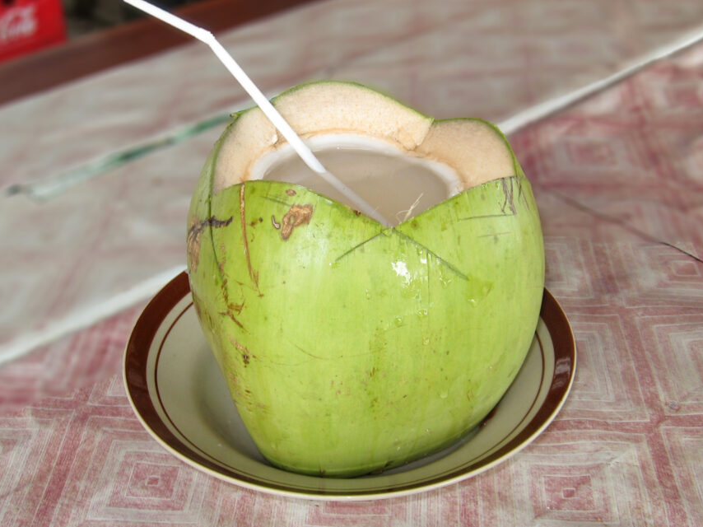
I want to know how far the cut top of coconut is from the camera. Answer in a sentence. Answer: The cut top of coconut has a depth from the camera of 24.9 inches.
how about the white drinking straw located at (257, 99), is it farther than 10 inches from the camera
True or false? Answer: True
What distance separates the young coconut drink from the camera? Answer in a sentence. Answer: The young coconut drink appears at a camera distance of 21.1 inches.
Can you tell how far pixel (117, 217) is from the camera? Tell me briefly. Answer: The camera's distance to pixel (117, 217) comes out to 34.5 inches.
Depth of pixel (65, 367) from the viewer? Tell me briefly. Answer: Along the camera's viewing axis, pixel (65, 367) is 28.0 inches out.
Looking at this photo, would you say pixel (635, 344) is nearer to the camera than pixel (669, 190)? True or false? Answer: True
